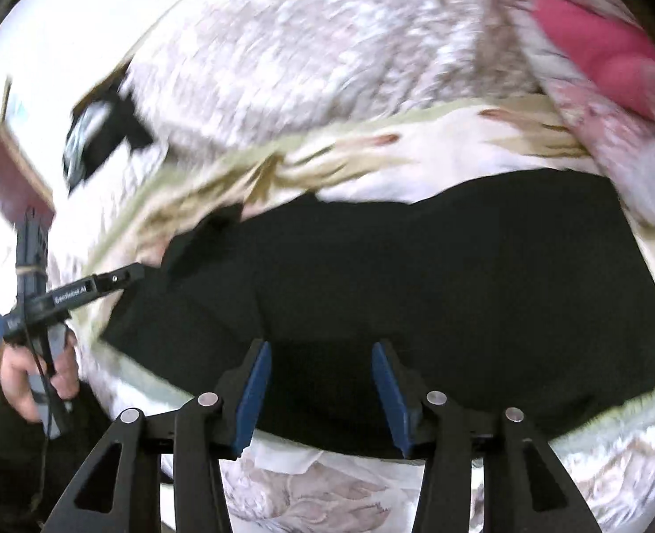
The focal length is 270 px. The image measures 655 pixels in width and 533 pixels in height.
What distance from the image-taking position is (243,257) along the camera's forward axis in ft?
0.878

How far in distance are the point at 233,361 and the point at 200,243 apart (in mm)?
172

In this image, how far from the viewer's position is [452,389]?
0.424 feet

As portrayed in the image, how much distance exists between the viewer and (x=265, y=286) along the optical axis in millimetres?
232

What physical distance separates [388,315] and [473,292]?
56 millimetres

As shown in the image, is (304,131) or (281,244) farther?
(304,131)

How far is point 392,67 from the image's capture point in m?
0.374

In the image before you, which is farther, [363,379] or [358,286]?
[358,286]

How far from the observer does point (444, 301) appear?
157 millimetres

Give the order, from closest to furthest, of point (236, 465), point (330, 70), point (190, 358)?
point (236, 465) → point (190, 358) → point (330, 70)

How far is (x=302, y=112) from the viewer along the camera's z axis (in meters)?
0.472

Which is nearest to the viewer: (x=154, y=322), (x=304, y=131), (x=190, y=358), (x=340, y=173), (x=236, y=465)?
(x=236, y=465)

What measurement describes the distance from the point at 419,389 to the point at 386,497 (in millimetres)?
105

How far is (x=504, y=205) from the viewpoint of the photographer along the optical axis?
0.163 m

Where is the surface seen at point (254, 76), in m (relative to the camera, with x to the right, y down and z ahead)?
(-0.147, -0.397, 0.452)

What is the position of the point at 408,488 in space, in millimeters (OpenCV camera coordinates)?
(50, 131, 117)

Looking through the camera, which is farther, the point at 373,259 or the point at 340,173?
the point at 340,173

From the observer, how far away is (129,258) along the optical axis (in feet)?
1.287

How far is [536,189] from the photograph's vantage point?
15.2 cm

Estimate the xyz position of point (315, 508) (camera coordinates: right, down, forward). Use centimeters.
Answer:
(-0.6, 15.6, 12.4)

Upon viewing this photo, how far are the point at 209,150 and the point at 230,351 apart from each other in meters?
0.562

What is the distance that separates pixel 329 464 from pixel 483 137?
1.123ft

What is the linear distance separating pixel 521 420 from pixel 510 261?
110 mm
